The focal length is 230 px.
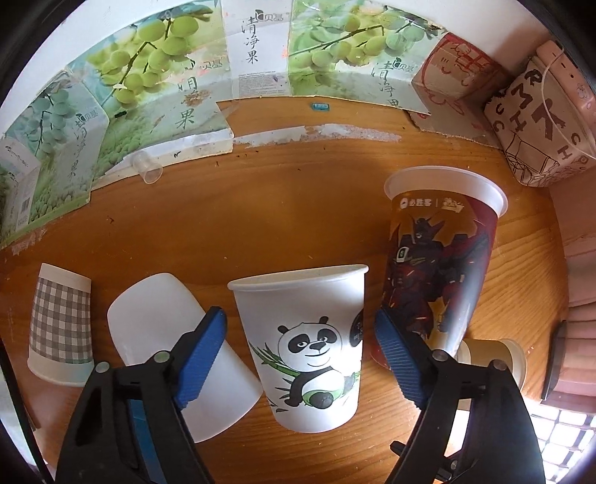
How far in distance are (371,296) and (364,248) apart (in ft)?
0.119

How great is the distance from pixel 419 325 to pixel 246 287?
0.087 m

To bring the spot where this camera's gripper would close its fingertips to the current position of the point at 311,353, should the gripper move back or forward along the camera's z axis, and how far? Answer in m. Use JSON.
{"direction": "back", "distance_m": 0.043}

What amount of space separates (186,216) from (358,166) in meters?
0.144

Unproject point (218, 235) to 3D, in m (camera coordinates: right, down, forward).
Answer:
(-0.057, -0.009, 0.156)

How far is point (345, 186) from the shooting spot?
173 millimetres

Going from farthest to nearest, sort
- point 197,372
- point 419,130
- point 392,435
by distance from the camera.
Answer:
point 419,130, point 392,435, point 197,372

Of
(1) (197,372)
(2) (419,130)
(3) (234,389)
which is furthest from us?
(2) (419,130)

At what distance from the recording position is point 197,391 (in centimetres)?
7.1

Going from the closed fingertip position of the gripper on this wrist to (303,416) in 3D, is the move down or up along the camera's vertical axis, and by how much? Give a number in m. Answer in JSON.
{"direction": "down", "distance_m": 0.048}

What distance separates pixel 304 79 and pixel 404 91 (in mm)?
120

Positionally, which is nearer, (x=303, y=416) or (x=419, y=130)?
(x=303, y=416)

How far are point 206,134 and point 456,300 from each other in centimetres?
21.3

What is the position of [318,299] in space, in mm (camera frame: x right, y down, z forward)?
(8, 19, 87)

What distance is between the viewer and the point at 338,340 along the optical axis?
0.090 m

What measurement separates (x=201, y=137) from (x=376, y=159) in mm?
153

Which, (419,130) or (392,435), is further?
(419,130)

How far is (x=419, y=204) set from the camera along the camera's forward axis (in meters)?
0.105

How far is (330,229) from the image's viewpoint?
166 mm

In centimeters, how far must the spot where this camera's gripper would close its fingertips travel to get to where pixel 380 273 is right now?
7.1

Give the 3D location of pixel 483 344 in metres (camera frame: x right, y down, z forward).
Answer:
(0.135, 0.070, 0.115)

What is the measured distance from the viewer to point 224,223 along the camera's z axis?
158 mm

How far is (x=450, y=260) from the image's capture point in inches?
3.75

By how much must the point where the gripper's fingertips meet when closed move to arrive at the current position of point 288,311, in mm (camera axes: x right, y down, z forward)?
(-4, -11, -44)

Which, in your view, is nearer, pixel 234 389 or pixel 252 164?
pixel 234 389

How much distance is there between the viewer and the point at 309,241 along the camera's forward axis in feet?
0.532

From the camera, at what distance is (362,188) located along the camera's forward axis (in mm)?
175
